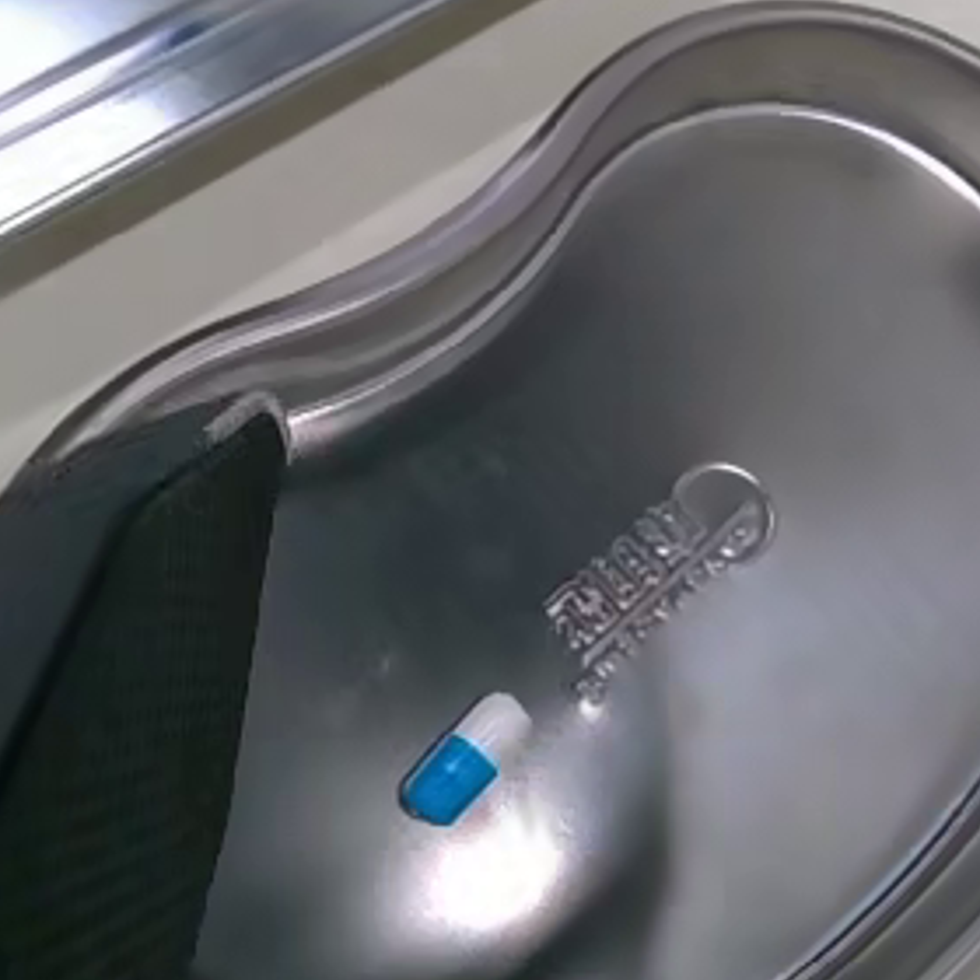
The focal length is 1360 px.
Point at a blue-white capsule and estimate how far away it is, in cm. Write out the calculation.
Pixel: (491, 733)
Edges: (413, 816), (522, 707)
Size in pixels = √((522 - 413)² + (816 - 707)²) = 154 px
True size ≈ 1.9 cm
Depth = focal length · true size / size in pixels = 1360 · 1.9 / 154 = 16.8 cm
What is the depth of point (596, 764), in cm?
17.4
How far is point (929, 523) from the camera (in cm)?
19.6
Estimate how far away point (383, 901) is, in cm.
16.2
